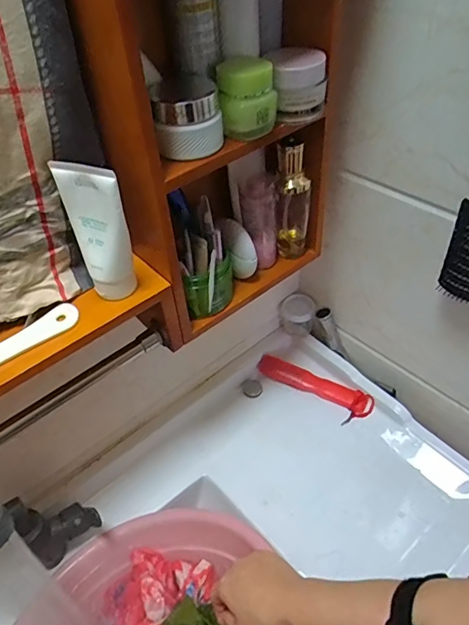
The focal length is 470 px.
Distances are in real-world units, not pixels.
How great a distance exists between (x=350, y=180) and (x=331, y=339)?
1.038ft

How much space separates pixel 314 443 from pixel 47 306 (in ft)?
1.689

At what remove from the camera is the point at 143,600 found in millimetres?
642

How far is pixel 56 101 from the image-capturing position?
37.2 centimetres

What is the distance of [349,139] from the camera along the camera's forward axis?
625mm

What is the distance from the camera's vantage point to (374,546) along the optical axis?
0.684 meters

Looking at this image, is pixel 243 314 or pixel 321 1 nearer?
pixel 321 1

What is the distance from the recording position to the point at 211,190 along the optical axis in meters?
0.632

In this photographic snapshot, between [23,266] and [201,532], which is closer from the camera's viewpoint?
[23,266]

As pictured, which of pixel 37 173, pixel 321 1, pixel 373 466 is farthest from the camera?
pixel 373 466

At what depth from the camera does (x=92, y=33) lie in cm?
34.7

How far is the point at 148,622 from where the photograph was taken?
619mm

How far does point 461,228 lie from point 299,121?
8.99 inches

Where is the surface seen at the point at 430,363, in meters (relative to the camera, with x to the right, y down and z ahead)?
(0.307, 0.080, 0.738)

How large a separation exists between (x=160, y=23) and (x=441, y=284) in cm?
43.6

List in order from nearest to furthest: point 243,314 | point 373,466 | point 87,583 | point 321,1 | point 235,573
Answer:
1. point 321,1
2. point 235,573
3. point 87,583
4. point 373,466
5. point 243,314

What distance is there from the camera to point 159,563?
67.3cm

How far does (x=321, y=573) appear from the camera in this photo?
0.657m

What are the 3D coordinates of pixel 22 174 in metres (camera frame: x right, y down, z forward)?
(-0.181, -0.118, 0.398)

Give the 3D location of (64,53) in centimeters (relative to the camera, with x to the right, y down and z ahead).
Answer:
(-13.2, -20.1, 36.0)

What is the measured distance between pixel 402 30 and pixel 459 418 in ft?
1.842

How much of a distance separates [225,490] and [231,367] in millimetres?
217

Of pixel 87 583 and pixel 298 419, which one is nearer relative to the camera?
pixel 87 583
